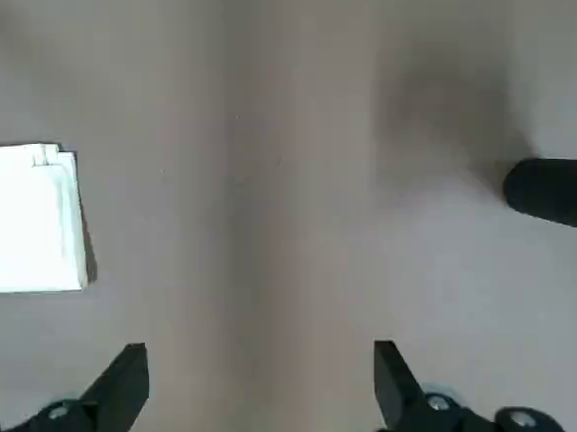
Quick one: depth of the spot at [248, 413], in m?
0.711m
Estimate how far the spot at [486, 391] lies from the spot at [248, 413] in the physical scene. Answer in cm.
43.5cm
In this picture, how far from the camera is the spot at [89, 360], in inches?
27.3in
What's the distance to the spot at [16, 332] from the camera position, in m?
0.685m
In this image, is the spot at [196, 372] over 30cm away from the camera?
yes
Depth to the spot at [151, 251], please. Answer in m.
0.662m
